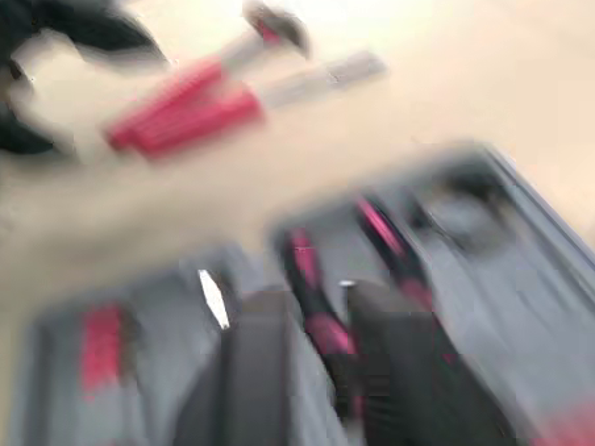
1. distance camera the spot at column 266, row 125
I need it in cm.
In this image, the depth of the spot at column 266, row 125 is roughly 34.5 cm.
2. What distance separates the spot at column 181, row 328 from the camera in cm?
From the viewpoint of this photo, the spot at column 181, row 328 is 23.0 cm away.
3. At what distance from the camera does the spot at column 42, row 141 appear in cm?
The distance between the camera and the spot at column 42, row 141 comes out to 22.2 cm.
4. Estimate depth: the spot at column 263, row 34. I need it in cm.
From where the picture was taken, the spot at column 263, row 34 is about 42.3 cm away.
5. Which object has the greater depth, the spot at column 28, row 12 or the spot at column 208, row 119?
Ranking the spot at column 28, row 12 and the spot at column 208, row 119 by depth, the farther comes out as the spot at column 208, row 119.
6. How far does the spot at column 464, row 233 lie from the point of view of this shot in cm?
Relative to the camera, the spot at column 464, row 233 sits at a depth of 22.9 cm.
